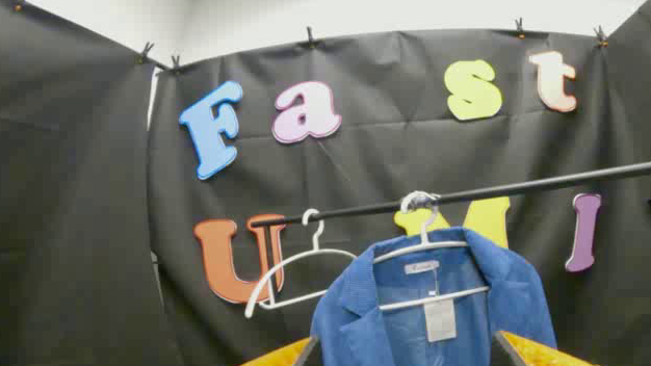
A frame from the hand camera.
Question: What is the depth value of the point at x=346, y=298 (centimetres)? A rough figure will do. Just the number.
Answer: 44

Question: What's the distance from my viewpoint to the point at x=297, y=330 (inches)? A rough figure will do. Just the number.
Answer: 35

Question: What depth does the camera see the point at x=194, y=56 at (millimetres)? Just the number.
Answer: 1139

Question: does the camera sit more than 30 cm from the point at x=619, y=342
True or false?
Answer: True

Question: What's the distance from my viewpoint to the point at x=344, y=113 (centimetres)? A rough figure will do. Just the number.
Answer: 97

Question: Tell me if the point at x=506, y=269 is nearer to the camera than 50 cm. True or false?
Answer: True

